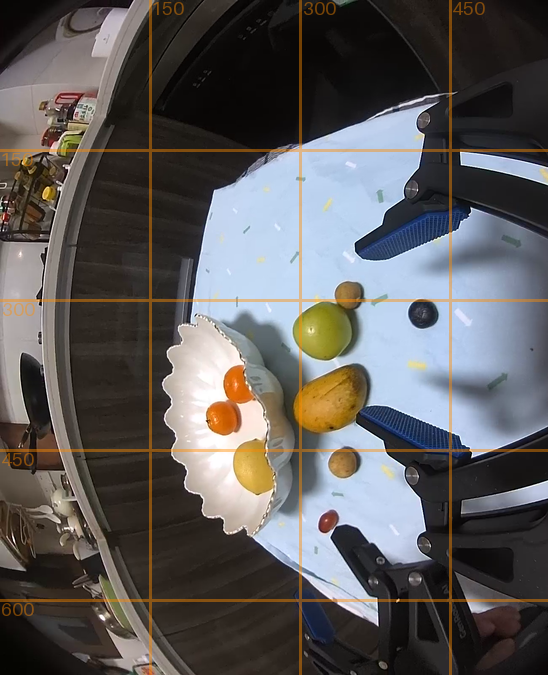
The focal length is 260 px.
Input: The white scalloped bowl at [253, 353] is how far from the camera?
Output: The depth is 10.3 in.
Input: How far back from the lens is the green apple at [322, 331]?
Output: Approximately 7.7 in.
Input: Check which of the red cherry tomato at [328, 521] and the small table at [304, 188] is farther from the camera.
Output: The small table sits farther back.
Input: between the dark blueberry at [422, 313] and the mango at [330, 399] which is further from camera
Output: The mango.
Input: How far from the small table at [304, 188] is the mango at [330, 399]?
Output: About 8.6 in.
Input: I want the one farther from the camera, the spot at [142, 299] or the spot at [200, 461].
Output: That would be the spot at [142, 299].
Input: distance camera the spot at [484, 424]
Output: About 5.2 in.
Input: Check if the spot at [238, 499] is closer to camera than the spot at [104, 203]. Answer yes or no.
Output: Yes.
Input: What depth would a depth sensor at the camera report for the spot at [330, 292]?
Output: It's about 9.3 in away.
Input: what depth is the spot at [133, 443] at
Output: Estimated at 24.4 in.
